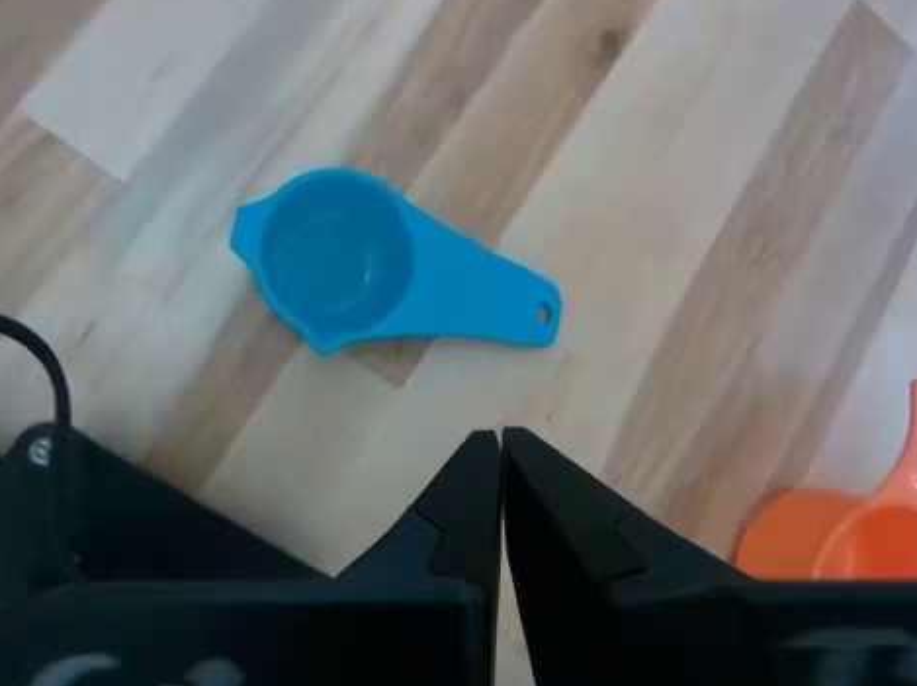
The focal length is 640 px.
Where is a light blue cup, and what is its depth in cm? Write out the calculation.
Pixel: (370, 274)
Opposite edges: (393, 190), (397, 337)
Apparent span = √((397 - 393)² + (337 - 190)²) = 147 px
True span ≈ 5.4 cm
Depth = focal length × true span / apparent span = 640 × 5.4 / 147 = 23.5 cm
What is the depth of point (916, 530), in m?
0.273
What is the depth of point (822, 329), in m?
0.323
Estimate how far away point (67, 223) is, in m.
0.225
